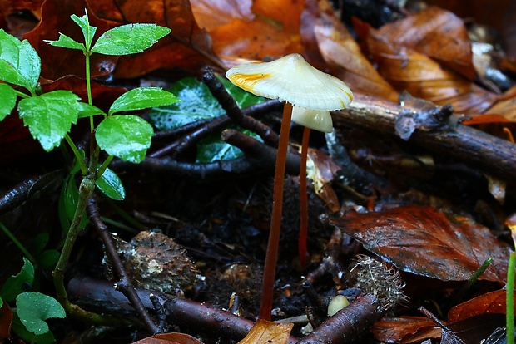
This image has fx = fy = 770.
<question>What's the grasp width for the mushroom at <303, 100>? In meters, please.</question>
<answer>~0.034 m</answer>
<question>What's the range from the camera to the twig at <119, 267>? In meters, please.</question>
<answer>~0.247 m</answer>
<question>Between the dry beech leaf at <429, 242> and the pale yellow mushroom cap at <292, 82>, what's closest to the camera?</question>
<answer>The pale yellow mushroom cap</answer>
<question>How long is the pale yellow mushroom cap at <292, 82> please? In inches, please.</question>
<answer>~1.5 in</answer>
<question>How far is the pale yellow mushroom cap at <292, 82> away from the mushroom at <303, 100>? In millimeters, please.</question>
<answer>~9 mm</answer>
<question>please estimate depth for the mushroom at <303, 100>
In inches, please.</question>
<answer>~8.5 in</answer>
